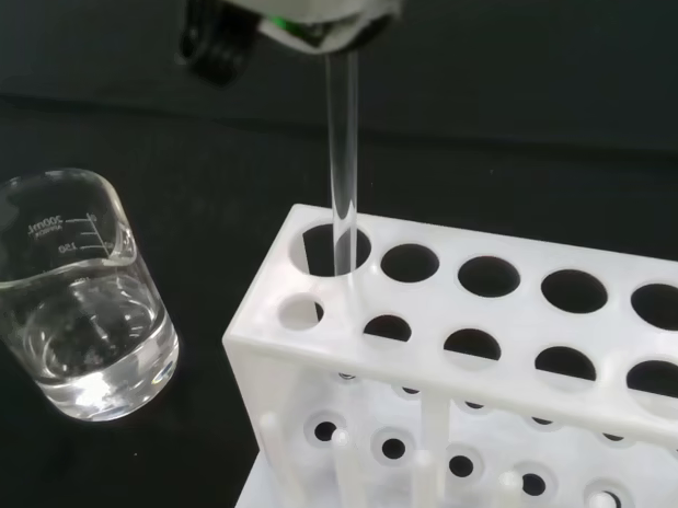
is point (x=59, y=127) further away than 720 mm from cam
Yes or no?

no

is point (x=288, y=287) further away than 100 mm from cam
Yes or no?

yes

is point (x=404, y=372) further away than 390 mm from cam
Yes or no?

no

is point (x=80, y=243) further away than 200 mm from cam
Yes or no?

yes

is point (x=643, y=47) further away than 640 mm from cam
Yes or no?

no

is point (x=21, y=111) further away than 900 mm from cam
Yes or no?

no

